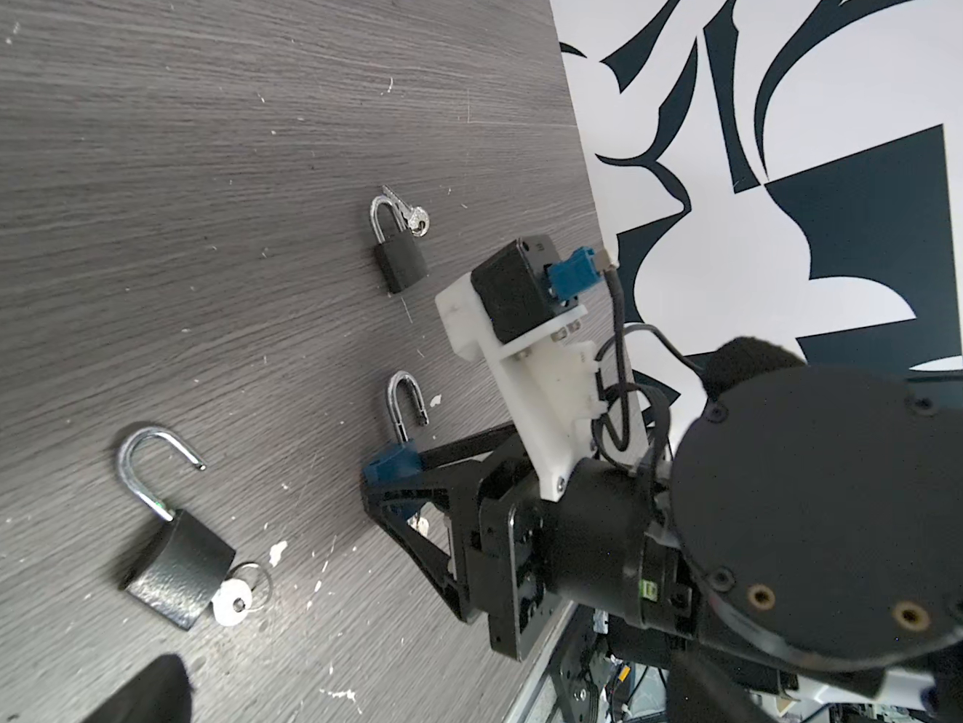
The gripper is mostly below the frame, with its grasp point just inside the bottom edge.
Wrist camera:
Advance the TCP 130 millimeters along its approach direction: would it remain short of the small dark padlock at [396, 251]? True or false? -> true
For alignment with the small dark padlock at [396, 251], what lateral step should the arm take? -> 10 millimeters to the left
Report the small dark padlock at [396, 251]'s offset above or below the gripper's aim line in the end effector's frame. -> 35 millimeters up
